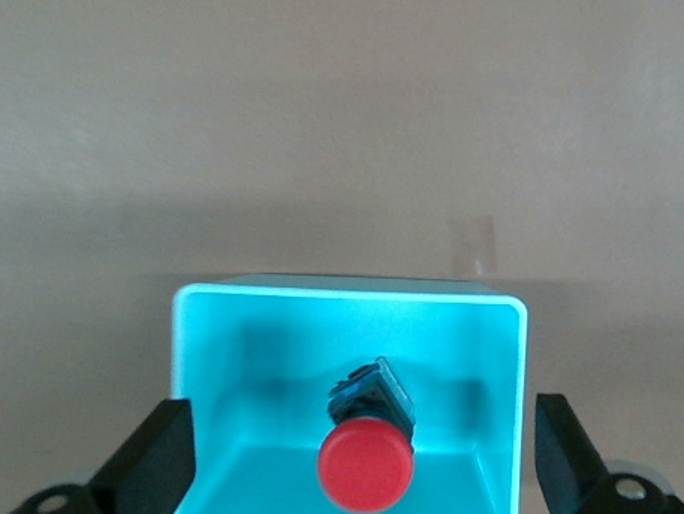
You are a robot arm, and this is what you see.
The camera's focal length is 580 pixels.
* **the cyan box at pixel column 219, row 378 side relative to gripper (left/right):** left
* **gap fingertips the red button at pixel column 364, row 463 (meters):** 0.086
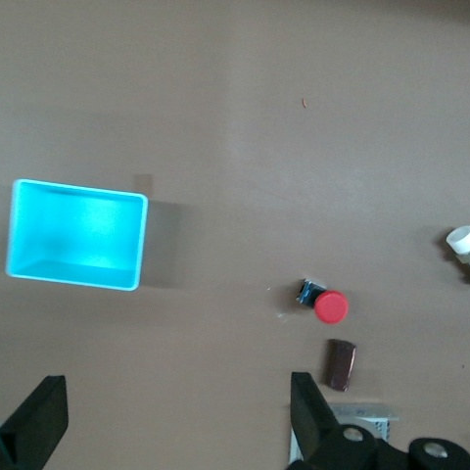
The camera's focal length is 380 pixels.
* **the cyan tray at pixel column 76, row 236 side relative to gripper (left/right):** left
